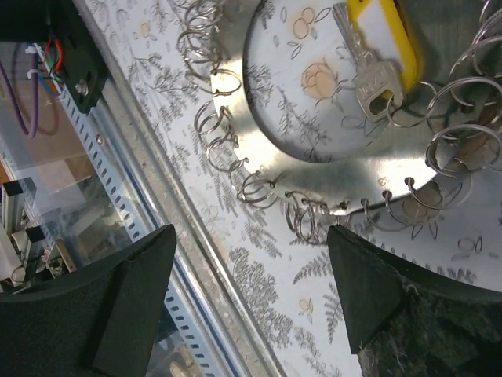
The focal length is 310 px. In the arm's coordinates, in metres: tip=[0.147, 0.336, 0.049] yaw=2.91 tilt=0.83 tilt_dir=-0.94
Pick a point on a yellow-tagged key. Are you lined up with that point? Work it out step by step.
Yellow-tagged key: pixel (384, 40)
Spot straight below the gripper: (296, 205)
Error right in the image ≈ 0.040 m
Error up in the image ≈ 0.083 m
Image right, in the arm's axes = (cos(yaw), sin(yaw)) = (cos(2.91), sin(2.91)) = (-0.973, 0.230)
Image up, in the arm's axes = (-sin(yaw), cos(yaw)) = (-0.230, -0.973)
Move = error right · image right + error up · image up = 0.040 · (-0.973, 0.230) + 0.083 · (-0.230, -0.973) = (-0.058, -0.072) m
New position = tip + move = (0.147, 0.336) + (-0.058, -0.072) = (0.089, 0.264) m
Distance to move = √((-0.058)² + (-0.072)²) = 0.092 m
Lined up (within 0.02 m)? 0.092 ≥ 0.02, so no
